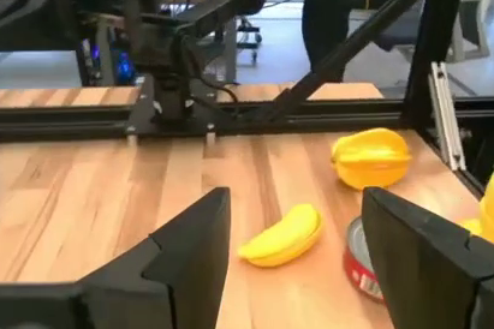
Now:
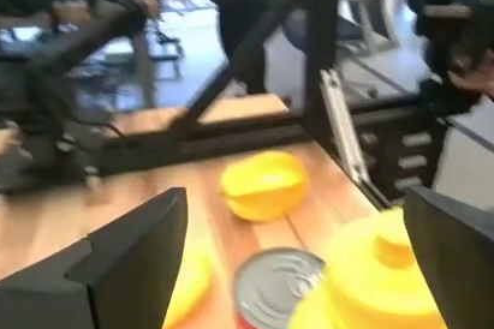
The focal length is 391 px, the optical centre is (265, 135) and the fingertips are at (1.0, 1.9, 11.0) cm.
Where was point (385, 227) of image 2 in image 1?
out of view
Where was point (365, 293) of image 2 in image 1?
out of view
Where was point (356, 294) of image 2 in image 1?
out of view
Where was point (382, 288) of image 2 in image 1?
out of view
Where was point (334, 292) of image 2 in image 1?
[491, 202]
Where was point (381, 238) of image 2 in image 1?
out of view
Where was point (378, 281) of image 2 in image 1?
out of view
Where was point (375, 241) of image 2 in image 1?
out of view
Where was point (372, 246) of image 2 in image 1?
out of view
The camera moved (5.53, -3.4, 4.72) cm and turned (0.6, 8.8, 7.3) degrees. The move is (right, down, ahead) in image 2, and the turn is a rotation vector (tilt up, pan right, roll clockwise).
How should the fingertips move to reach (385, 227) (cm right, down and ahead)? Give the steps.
In image 1: out of view, so can't triangulate
Estimated depth ≈ 13.4 cm
Right of the camera = (x − centre x) × depth ÷ focal length = (385 − 265) × 13.4 ÷ 391 = 4.1 cm
Down from the camera = (y − centre y) × depth ÷ focal length = (227 − 135) × 13.4 ÷ 391 = 3.2 cm
From the fingertips = (right, down, depth) − fingertips = (4.1, 3.2, 13.4) − (1.0, 1.9, 11.0) = (3.1, 1.3, 2.4) cm
Would closing now pinch that exact spot? no
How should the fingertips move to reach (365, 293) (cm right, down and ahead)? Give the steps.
In image 1: out of view, so can't triangulate
Estimated depth ≈ 12.9 cm
Right of the camera = (x − centre x) × depth ÷ focal length = (365 − 265) × 12.9 ÷ 391 = 3.3 cm
Down from the camera = (y − centre y) × depth ÷ focal length = (293 − 135) × 12.9 ÷ 391 = 5.2 cm
From the fingertips = (right, down, depth) − fingertips = (3.3, 5.2, 12.9) − (1.0, 1.9, 11.0) = (2.3, 3.3, 1.9) cm
Would closing now pinch that exact spot? no
